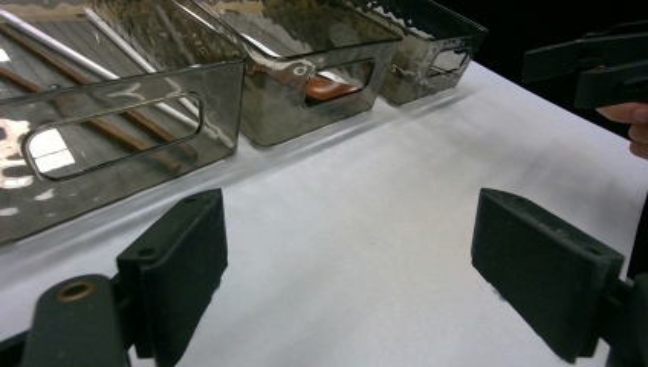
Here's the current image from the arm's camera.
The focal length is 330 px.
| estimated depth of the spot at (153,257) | 6.5 cm |
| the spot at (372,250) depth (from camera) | 21.6 cm |
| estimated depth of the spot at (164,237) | 7.2 cm |
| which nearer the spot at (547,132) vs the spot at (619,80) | the spot at (619,80) |
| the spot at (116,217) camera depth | 18.7 cm |
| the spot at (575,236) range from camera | 6.7 cm |
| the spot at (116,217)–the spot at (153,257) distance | 14.8 cm |
